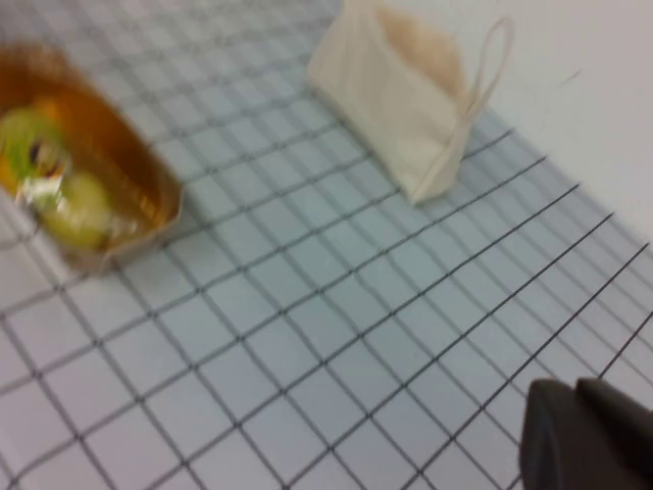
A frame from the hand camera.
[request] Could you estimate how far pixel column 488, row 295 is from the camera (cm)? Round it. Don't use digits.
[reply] Fifty-nine centimetres.
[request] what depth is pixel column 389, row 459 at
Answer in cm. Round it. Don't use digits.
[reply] Forty-five centimetres.
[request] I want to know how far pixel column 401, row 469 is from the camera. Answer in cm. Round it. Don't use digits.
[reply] Forty-five centimetres.
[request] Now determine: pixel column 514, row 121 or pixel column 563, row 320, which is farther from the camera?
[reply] Pixel column 514, row 121.
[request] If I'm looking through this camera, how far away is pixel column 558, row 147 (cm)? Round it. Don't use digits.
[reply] Seventy-five centimetres.
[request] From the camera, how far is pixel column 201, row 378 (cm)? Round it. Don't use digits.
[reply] Forty-two centimetres.
